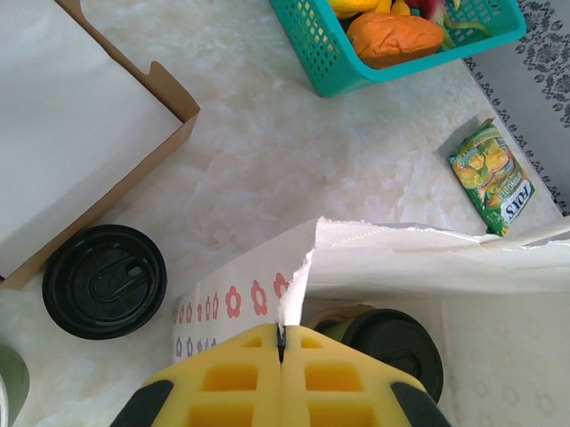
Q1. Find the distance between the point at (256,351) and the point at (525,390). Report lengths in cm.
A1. 24.3 cm

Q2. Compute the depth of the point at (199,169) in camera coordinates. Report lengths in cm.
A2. 36.1 cm

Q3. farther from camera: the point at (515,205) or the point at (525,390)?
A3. the point at (515,205)

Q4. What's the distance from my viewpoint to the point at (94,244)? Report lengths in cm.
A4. 28.4 cm

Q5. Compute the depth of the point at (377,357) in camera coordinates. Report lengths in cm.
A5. 25.2 cm

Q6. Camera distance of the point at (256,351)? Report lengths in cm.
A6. 7.6 cm

